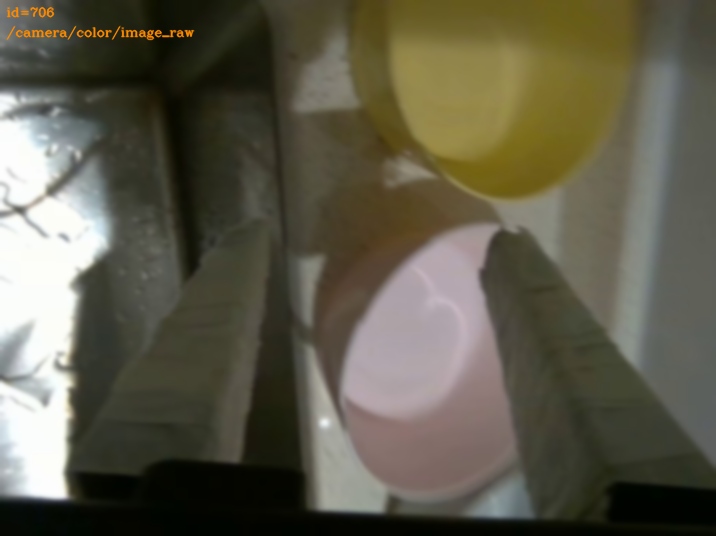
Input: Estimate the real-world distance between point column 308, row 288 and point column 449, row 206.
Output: 8.3 centimetres
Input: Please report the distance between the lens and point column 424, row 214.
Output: 23.5 centimetres
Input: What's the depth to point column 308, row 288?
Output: 21.7 centimetres
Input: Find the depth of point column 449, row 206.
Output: 24.2 centimetres
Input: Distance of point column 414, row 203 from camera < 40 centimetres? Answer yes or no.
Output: yes
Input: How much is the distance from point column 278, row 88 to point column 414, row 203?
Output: 8.2 centimetres
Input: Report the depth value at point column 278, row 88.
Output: 19.2 centimetres
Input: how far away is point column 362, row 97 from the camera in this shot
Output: 20.0 centimetres
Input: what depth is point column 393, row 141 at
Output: 20.2 centimetres
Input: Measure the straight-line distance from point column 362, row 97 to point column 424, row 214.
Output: 6.4 centimetres
